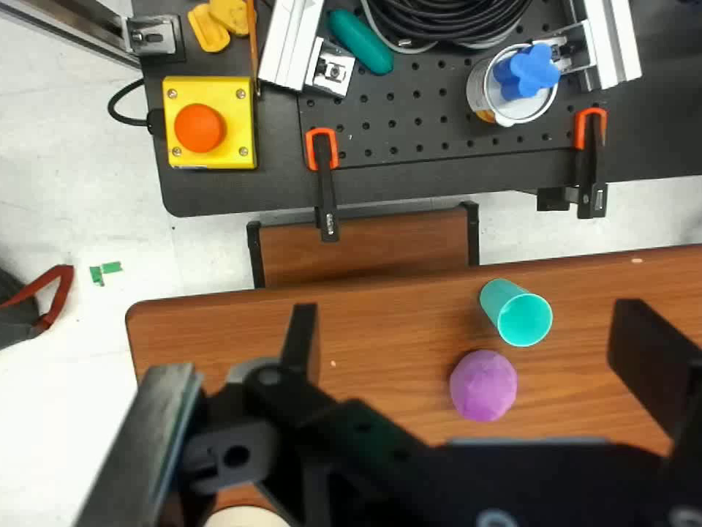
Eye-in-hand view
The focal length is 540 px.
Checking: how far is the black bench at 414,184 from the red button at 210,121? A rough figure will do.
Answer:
21 cm
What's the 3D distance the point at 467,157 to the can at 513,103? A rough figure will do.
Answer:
9 cm
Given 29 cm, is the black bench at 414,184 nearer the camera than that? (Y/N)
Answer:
N
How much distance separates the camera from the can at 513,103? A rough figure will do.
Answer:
46 cm
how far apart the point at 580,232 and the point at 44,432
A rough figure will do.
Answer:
139 cm
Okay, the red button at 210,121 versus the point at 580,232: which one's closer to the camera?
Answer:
the red button at 210,121
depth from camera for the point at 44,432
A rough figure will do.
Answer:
132 cm
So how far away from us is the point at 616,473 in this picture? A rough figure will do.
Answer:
9 cm
